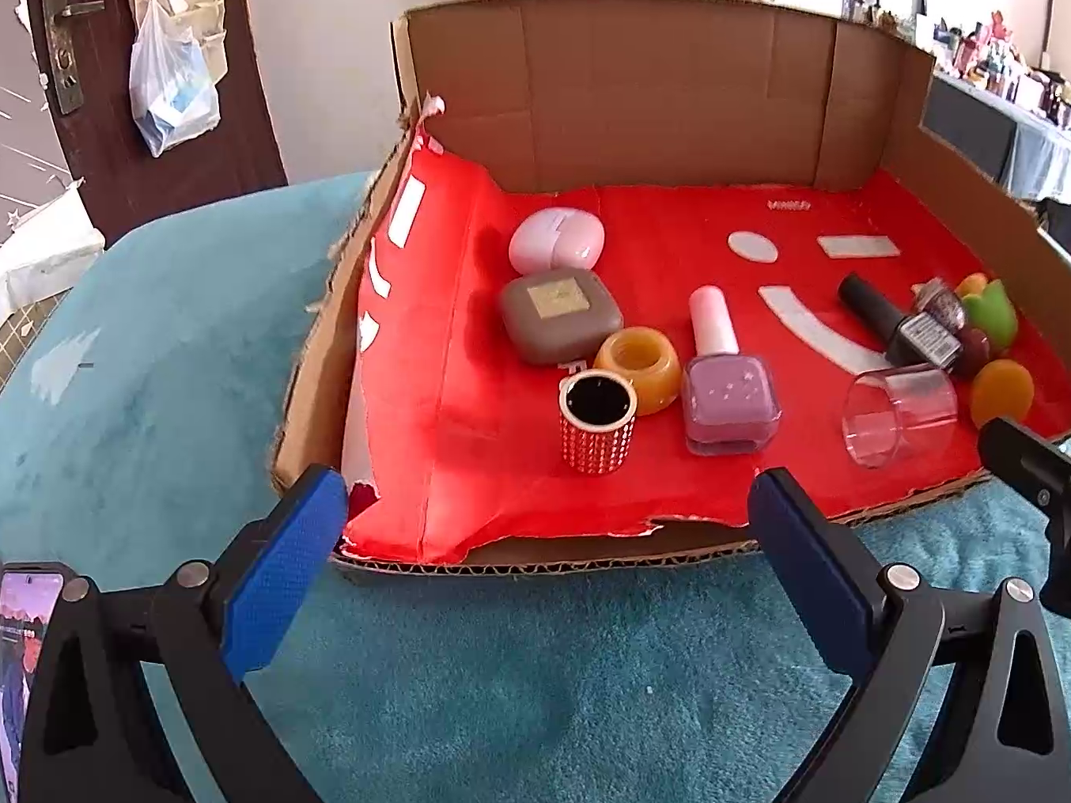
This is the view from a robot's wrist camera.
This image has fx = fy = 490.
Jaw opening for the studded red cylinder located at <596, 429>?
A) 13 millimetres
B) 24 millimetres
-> B
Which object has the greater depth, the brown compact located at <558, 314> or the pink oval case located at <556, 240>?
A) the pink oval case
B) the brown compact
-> A
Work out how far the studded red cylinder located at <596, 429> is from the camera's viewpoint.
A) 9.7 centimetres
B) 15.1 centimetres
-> B
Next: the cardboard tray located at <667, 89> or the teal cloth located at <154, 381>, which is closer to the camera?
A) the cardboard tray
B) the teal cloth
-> B
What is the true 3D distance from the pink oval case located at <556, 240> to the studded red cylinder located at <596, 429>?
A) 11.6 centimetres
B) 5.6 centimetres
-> A
